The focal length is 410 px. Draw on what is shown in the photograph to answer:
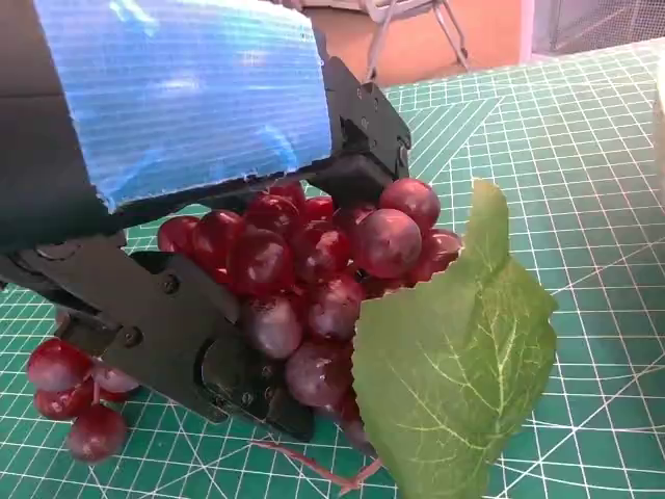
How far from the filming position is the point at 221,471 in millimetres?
131

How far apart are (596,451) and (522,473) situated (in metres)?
0.020

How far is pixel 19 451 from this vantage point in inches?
6.21

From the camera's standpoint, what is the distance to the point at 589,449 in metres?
0.104

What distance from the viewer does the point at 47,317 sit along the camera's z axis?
21.3cm

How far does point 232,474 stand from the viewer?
129mm

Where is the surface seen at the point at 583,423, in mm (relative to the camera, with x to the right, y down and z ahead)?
(68, 46, 109)

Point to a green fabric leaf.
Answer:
[457, 355]

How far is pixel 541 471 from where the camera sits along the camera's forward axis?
0.104 m

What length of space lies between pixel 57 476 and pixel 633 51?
35.8 cm

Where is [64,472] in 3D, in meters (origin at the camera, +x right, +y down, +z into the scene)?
(-0.097, 0.080, 0.147)

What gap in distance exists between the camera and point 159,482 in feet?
0.440

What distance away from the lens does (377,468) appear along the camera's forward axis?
119 mm
